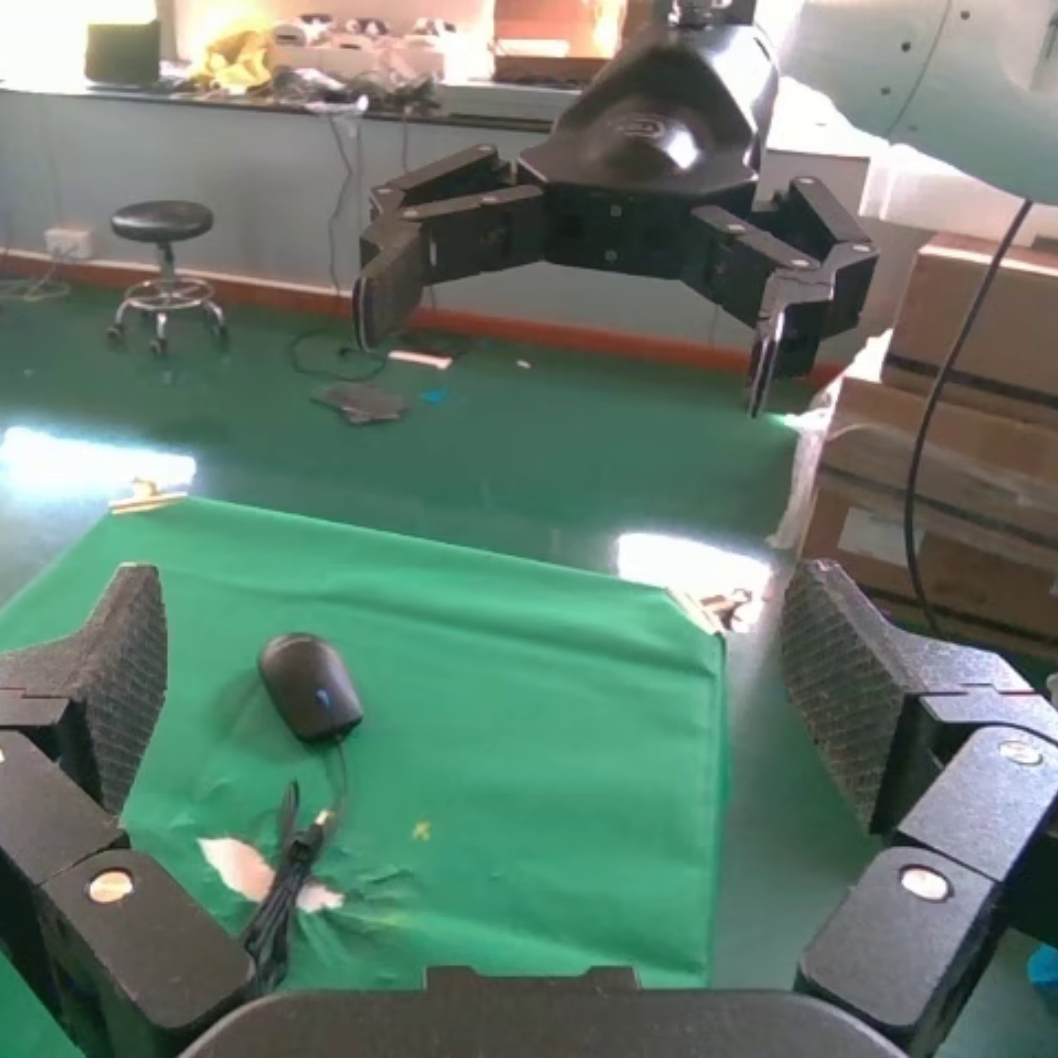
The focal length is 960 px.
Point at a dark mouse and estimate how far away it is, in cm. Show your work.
Location: (300, 662)
Endpoints: (274, 703), (345, 668)
Apparent size = sqrt((345 - 274)**2 + (703 - 668)**2) = 79 px
Real size ~ 5.8 cm
Distance = focal length * real size / apparent size = 960 * 5.8 / 79 = 70.5 cm
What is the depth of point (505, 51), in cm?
291.0
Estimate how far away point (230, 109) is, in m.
3.125
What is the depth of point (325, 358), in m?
3.137
